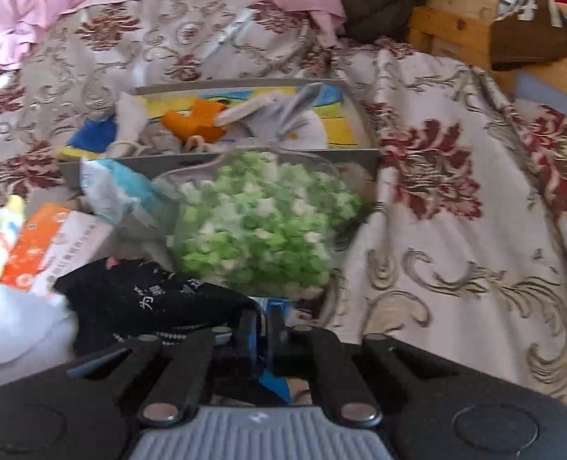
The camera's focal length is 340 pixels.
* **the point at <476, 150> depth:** 0.299m
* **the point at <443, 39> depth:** 0.535m
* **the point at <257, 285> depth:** 0.223m
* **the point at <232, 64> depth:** 0.559m
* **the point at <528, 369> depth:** 0.170m
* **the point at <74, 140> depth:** 0.355m
